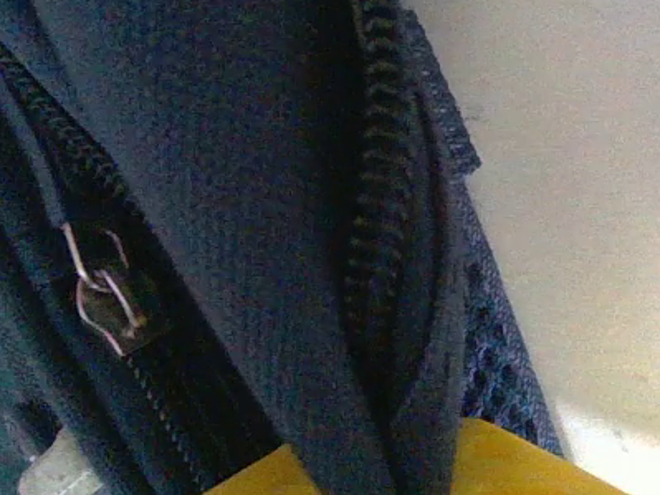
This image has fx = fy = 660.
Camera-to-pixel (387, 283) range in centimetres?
The depth is 6.8 centimetres.

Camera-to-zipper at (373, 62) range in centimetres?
The depth is 7.1 centimetres.

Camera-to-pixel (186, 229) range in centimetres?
The depth is 6.4 centimetres.

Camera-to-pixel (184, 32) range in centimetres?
The depth is 6.3 centimetres.

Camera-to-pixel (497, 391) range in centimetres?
The depth is 9.6 centimetres.

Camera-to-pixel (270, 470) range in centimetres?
The depth is 7.7 centimetres.

